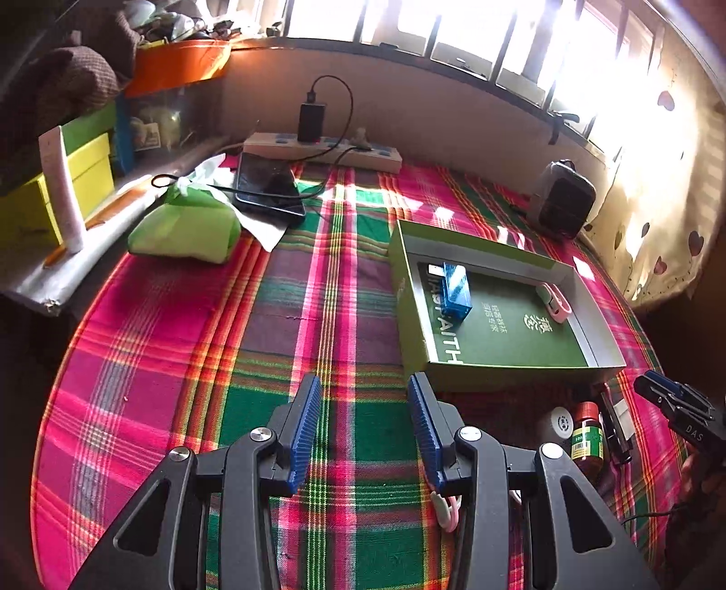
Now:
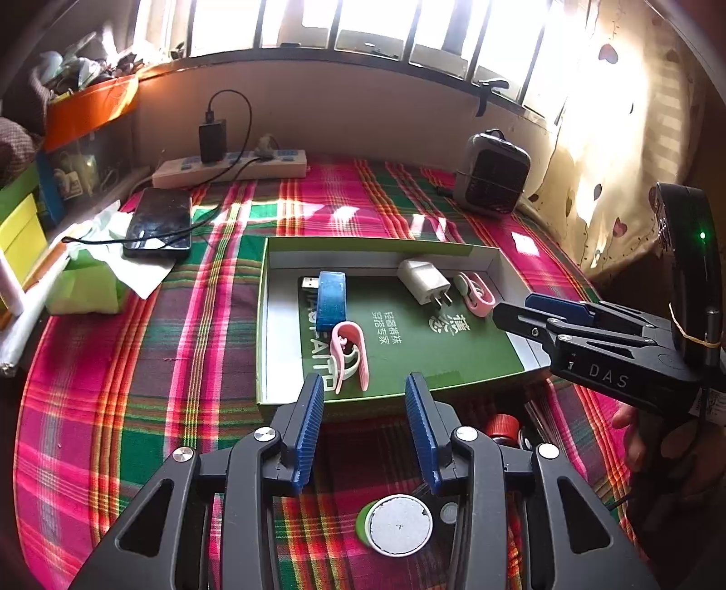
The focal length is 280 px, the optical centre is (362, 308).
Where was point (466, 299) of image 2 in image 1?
[547, 306]
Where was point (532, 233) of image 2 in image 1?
[588, 259]
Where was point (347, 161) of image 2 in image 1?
[431, 167]
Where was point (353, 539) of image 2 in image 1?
hidden
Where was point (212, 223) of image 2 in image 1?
[320, 197]
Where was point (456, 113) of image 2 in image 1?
[531, 139]
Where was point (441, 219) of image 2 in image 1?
[520, 234]
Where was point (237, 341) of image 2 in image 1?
[368, 310]
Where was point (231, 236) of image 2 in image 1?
[344, 213]
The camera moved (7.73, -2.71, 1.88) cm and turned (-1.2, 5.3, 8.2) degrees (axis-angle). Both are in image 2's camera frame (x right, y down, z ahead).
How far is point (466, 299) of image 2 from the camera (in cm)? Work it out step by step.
In image 1: (547, 306)
Lens distortion: too large to triangulate
Estimated depth: about 25.8 cm
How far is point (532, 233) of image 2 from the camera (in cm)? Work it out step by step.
In image 1: (588, 259)
Lens distortion: too large to triangulate
Estimated depth: about 43.8 cm
